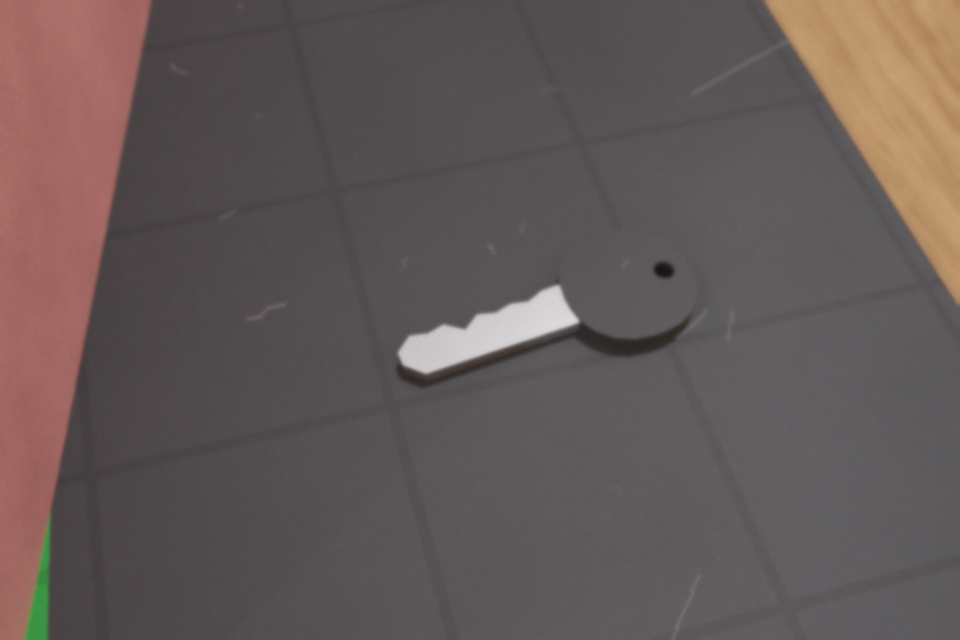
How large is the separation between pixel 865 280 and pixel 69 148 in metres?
0.145

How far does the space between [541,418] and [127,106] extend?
11.0 cm

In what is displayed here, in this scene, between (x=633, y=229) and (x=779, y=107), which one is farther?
(x=779, y=107)

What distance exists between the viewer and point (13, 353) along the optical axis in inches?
6.57

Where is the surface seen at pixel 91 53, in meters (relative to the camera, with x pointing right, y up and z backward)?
(-0.072, 0.049, -0.208)

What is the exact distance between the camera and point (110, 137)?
219mm

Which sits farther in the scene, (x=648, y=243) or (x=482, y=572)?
(x=648, y=243)

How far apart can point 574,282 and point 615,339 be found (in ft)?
0.045

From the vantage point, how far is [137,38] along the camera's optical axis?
0.240 m

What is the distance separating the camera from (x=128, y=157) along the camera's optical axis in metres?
0.225

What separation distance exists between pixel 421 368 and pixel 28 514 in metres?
0.066

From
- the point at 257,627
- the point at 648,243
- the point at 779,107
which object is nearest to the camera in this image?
the point at 257,627

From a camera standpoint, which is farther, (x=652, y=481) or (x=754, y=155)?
(x=754, y=155)

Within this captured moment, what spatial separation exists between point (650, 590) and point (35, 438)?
98 millimetres

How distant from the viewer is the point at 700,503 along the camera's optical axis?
0.598 ft

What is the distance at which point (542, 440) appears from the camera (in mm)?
189

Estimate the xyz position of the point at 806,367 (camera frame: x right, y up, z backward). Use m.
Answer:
(0.057, -0.008, -0.197)

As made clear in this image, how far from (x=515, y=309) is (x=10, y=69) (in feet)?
0.297

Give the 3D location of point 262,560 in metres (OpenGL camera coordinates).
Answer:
(-0.034, -0.038, -0.176)

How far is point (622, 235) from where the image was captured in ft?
0.688

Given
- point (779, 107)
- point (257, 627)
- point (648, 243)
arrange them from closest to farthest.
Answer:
1. point (257, 627)
2. point (648, 243)
3. point (779, 107)

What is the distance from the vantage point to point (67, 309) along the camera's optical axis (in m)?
0.191

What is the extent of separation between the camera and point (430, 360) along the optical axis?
0.194 metres
